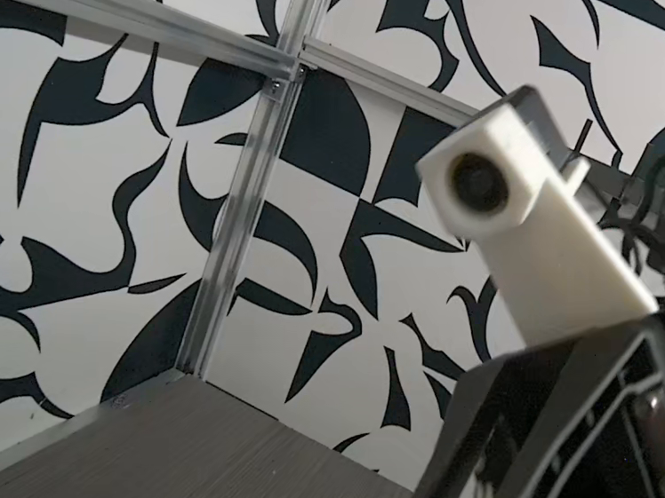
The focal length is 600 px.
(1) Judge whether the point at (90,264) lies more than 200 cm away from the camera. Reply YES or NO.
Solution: NO
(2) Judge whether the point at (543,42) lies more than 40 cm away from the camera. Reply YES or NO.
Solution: YES
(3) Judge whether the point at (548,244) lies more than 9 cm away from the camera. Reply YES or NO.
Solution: YES
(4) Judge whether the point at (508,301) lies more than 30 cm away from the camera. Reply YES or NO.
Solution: NO
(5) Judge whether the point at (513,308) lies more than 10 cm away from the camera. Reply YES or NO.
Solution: YES
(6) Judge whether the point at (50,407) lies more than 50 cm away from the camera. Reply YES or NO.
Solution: YES
